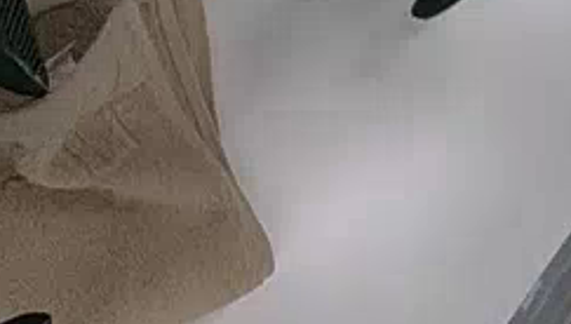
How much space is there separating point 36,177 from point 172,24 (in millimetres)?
104

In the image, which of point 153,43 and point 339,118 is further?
point 339,118

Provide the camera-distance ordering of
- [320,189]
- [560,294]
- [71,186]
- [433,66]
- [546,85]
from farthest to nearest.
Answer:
1. [560,294]
2. [546,85]
3. [433,66]
4. [320,189]
5. [71,186]

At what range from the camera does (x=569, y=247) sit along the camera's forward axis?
2.096 metres

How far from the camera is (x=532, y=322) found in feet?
6.525

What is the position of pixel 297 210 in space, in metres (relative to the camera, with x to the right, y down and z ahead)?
(0.007, 0.034, 0.356)

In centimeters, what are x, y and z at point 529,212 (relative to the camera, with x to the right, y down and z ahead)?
(24.1, 5.1, 52.3)

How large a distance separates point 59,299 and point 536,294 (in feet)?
6.895

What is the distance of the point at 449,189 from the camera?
45.0 cm

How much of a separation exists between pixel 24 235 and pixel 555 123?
0.505 meters

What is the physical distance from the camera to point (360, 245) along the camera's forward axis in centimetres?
39.4

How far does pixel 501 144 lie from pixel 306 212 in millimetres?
228

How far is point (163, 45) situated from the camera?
0.869 ft

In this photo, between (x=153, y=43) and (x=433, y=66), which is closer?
(x=153, y=43)

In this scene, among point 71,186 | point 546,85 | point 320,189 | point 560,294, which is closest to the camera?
point 71,186

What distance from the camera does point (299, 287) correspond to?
36.2 centimetres

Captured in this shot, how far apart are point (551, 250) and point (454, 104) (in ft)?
0.730

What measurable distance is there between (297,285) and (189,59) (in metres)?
0.177

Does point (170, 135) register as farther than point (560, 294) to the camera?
No

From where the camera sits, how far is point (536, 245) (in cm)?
53.6

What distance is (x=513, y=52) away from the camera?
489 millimetres

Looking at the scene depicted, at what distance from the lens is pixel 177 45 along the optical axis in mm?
270

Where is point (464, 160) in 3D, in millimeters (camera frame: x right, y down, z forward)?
(154, 0, 458)
